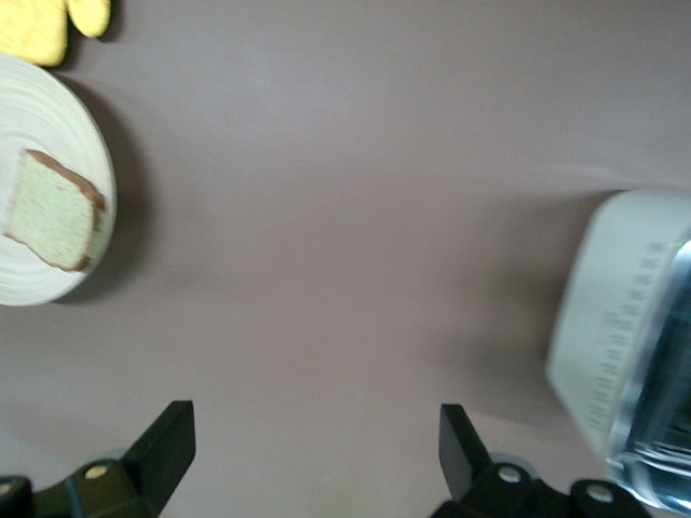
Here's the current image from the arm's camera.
Question: What's the spatial distance between the surface at <77, 267> and the surface at <640, 123>? Tell me briefly.
Answer: roughly 0.666 m

Question: Give the depth of the surface at <32, 130> relative to the camera. Tell me briefly.
Answer: The depth is 0.523 m.

Question: What's the camera depth reading for the surface at <640, 123>? Tell me briefly.
Answer: Close to 0.428 m.

Question: Which is farther out, the surface at <77, 267> or the surface at <600, 46>? Tell me briefly.
Answer: It would be the surface at <77, 267>.

Question: Please tell me the depth of the surface at <514, 212> as seen from the camera. Tell me briefly.
Answer: I'd estimate 0.465 m.

Question: Quick one: depth of the surface at <547, 229>? Tell me briefly.
Answer: The depth is 0.464 m.

Question: How far apart, point to point, are the surface at <32, 130> and the surface at <320, 63>? Tell me briefly.
Answer: They're about 0.376 m apart.

